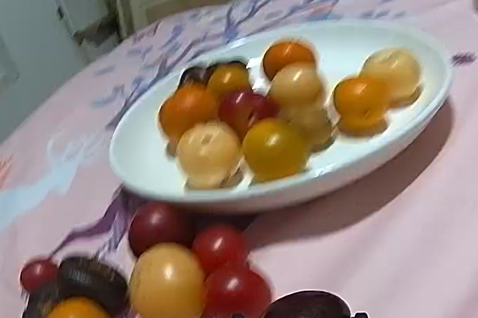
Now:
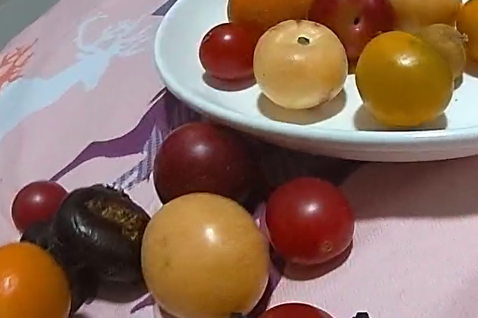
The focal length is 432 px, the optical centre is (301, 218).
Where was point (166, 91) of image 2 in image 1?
[122, 187]
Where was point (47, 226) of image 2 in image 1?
[50, 285]
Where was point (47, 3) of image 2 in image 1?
[6, 120]
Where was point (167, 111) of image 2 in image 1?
[125, 201]
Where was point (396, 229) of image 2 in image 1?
[279, 251]
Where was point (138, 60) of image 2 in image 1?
[98, 166]
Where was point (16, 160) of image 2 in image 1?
[13, 250]
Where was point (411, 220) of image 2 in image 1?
[288, 244]
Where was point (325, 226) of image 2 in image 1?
[225, 252]
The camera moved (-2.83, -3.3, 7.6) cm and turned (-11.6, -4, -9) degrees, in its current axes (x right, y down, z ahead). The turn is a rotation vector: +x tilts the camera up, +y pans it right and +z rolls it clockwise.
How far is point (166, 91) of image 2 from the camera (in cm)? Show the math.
Same point in image 1: (122, 187)
Lens distortion: too large to triangulate
Depth ≈ 23.3 cm
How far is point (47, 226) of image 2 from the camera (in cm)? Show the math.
Same point in image 1: (50, 285)
Lens distortion: too large to triangulate
Depth ≈ 15.8 cm
